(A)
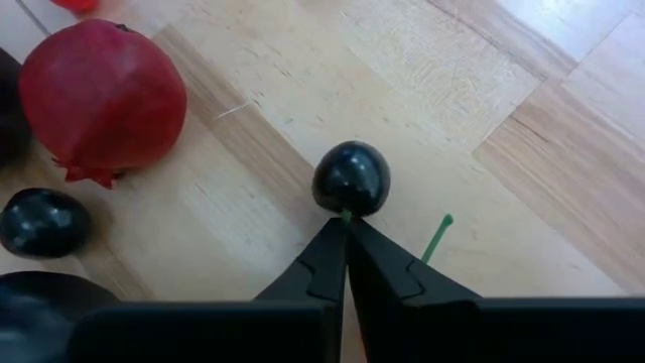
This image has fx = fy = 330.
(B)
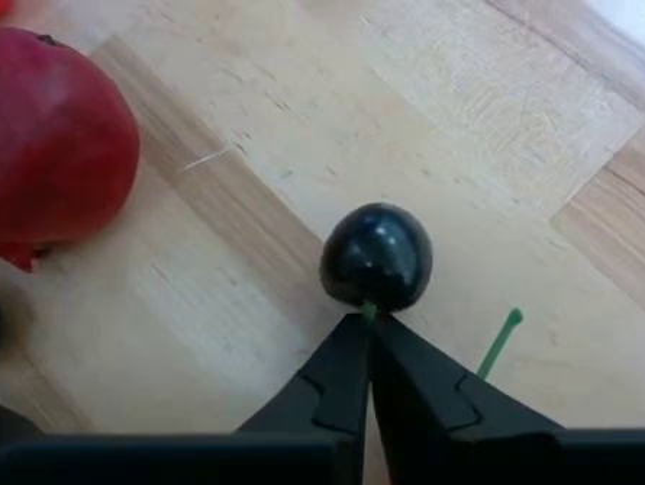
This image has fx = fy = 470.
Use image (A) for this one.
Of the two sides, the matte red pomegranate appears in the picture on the left.
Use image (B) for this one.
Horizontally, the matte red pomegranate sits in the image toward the left.
